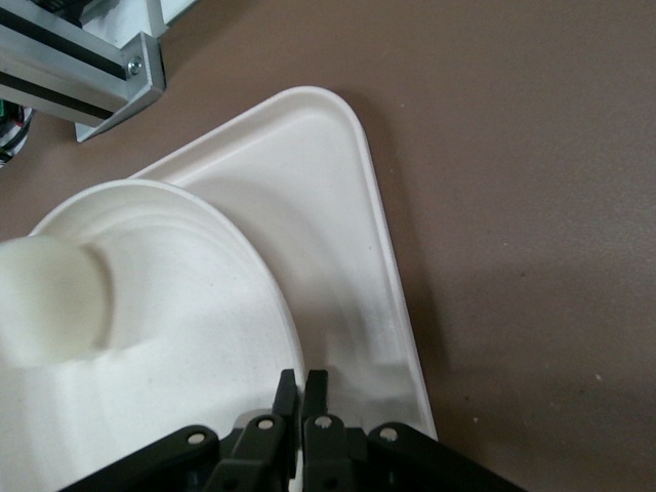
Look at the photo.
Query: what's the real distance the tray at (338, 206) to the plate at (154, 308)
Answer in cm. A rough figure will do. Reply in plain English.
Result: The distance of the tray at (338, 206) from the plate at (154, 308) is about 11 cm.
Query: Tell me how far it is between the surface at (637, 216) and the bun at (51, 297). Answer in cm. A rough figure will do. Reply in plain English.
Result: The segment joining the surface at (637, 216) and the bun at (51, 297) has a length of 23 cm.
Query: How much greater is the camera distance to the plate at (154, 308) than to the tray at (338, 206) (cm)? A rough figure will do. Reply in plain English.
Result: Relative to the tray at (338, 206), the plate at (154, 308) is further back by 4 cm.
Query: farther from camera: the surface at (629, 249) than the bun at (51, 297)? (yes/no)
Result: no
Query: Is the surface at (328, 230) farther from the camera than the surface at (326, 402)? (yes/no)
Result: yes
